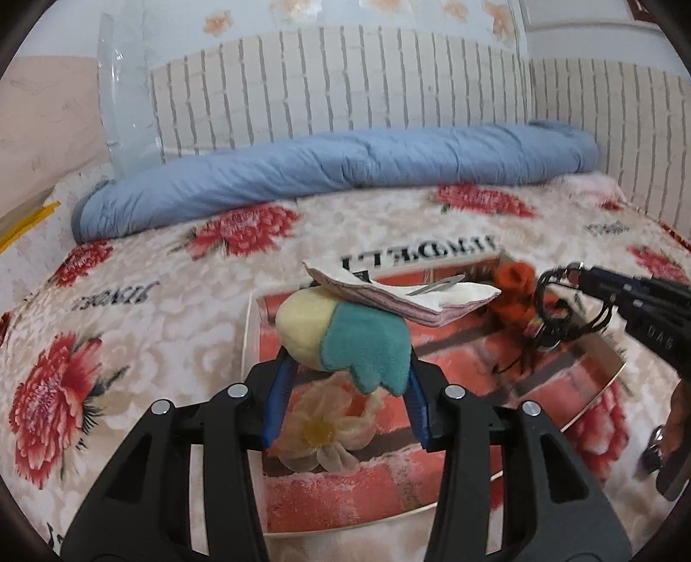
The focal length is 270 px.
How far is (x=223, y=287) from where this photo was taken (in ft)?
1.122

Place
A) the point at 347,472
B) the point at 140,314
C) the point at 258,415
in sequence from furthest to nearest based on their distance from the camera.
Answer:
the point at 140,314 > the point at 347,472 > the point at 258,415

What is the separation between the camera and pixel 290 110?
2.920 ft

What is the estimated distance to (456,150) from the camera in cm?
67.7

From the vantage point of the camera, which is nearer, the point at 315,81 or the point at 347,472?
the point at 347,472

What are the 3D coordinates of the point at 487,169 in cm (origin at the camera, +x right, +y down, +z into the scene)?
(42.4, -31.4, 67.0)

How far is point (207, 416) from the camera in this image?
0.060 m

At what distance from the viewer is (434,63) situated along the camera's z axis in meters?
0.840

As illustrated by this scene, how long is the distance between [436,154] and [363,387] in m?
0.739

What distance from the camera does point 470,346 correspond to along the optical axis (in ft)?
0.756

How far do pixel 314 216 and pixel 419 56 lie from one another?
36.73 inches

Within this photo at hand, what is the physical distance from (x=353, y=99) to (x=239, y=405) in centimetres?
112.2

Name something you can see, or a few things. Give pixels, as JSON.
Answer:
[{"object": "metal clasp", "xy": [436, 285]}]

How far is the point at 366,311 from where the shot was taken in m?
0.096

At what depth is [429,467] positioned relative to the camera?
140mm

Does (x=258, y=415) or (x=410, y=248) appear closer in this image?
(x=258, y=415)

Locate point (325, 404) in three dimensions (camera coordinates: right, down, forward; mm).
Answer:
(-13, 86, 163)
